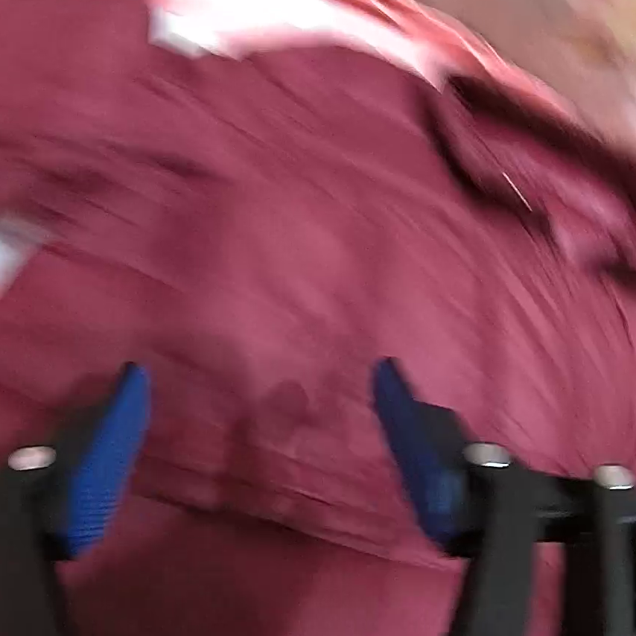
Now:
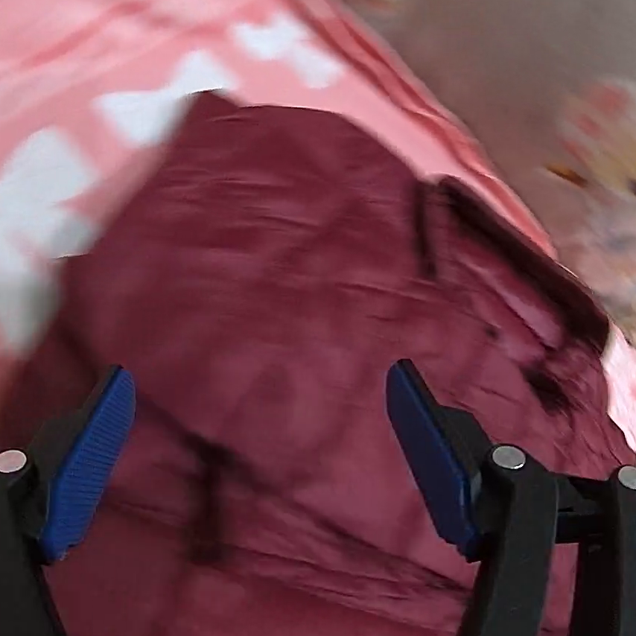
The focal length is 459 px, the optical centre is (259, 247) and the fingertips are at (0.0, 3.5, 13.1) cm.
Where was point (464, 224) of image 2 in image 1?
[484, 113]
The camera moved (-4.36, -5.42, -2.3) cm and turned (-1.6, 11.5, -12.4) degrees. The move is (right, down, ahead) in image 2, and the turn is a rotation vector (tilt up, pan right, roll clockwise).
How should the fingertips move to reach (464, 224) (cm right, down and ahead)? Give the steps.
Same point in image 1: (484, 113)
Lens distortion: too large to triangulate
Estimated depth ≈ 32.7 cm
Right of the camera ≈ 15.7 cm
Down from the camera ≈ -1.7 cm
Offset = (right, down, depth) − fingertips = (15.7, -1.7, 32.7) − (0.0, 3.5, 13.1) = (15.7, -5.2, 19.6) cm
Between the fingers? no
